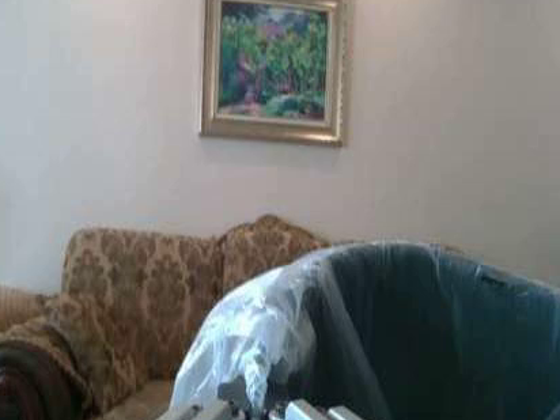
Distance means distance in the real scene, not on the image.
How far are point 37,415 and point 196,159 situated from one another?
1.337 metres

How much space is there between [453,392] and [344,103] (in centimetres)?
241.6

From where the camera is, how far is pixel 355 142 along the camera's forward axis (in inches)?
103.07

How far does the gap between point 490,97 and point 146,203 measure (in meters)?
2.077

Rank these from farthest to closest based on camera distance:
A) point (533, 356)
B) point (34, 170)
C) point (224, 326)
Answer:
point (34, 170)
point (533, 356)
point (224, 326)

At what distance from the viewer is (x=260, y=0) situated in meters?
2.515

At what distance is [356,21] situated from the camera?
8.725ft

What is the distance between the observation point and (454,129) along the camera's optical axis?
275.6cm

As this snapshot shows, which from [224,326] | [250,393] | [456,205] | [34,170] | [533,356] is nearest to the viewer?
[250,393]

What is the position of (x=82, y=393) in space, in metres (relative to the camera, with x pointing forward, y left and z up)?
(1.449, 0.695, -0.482)

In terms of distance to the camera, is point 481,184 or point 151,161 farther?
point 481,184

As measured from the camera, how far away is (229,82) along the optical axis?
246.9 centimetres

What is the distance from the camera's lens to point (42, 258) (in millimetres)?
2195

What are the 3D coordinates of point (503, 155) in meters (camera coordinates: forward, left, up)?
(2.816, -1.316, 0.237)

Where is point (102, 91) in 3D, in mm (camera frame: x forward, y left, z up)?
(2323, 965, 482)

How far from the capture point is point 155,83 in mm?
2388

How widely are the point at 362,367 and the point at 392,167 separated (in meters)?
2.493

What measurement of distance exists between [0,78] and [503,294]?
2.589 m

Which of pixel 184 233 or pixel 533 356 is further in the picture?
pixel 184 233

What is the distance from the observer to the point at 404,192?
266.4cm

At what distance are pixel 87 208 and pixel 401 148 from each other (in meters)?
1.791

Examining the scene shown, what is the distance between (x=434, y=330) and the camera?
26.7cm
